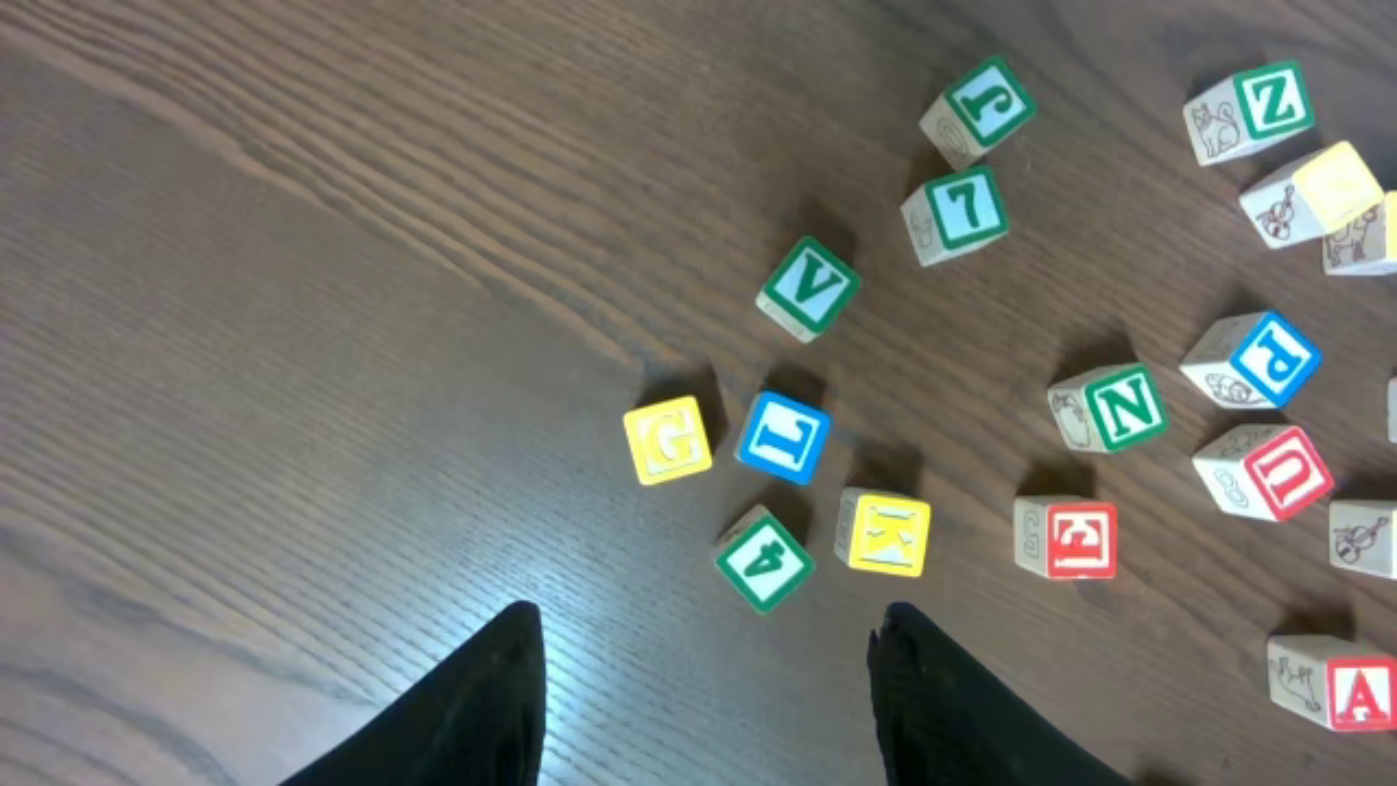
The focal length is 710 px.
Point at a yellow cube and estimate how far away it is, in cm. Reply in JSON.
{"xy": [666, 437], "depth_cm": 28.3}
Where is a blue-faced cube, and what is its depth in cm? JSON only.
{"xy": [1254, 359], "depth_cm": 29.0}
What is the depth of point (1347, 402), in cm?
32.2
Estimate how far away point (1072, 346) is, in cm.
32.0
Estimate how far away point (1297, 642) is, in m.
0.309
